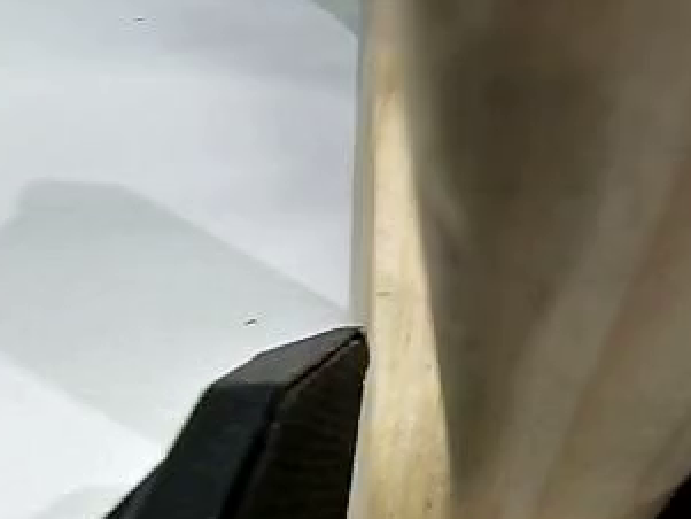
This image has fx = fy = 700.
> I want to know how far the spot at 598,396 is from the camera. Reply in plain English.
Maybe 5.4 cm.
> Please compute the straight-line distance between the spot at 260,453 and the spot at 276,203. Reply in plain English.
Roughly 11.3 cm in a straight line.
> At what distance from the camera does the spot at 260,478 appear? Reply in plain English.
Maybe 6.5 cm.
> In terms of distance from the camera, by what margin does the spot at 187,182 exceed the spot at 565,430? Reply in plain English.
12.1 cm, approximately.
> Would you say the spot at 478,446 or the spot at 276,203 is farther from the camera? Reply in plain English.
The spot at 276,203, by depth.
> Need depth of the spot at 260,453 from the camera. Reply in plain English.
It's roughly 6.7 cm from the lens.
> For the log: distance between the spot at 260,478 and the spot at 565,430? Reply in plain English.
2.8 cm or so.
